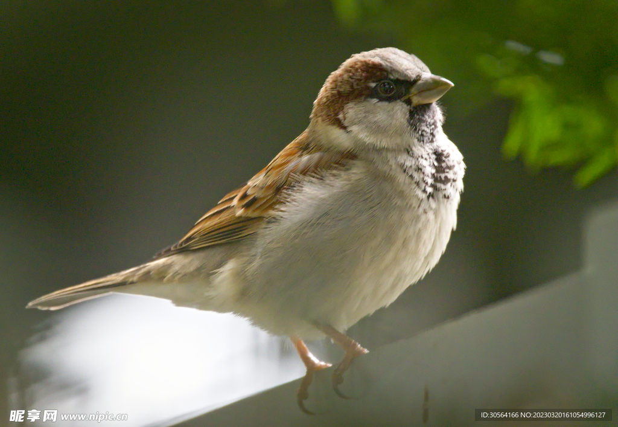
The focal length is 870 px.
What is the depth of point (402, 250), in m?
0.238
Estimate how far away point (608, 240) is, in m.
0.267
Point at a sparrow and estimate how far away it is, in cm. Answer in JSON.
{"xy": [320, 218], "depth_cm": 23.9}
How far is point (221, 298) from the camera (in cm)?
25.7
